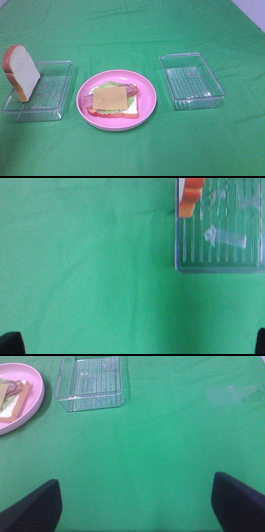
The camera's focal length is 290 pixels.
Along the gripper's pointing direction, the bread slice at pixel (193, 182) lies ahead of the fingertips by 17.7 centimetres.
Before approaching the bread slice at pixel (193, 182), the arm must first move 5.2 centimetres right and 5.7 centimetres up.
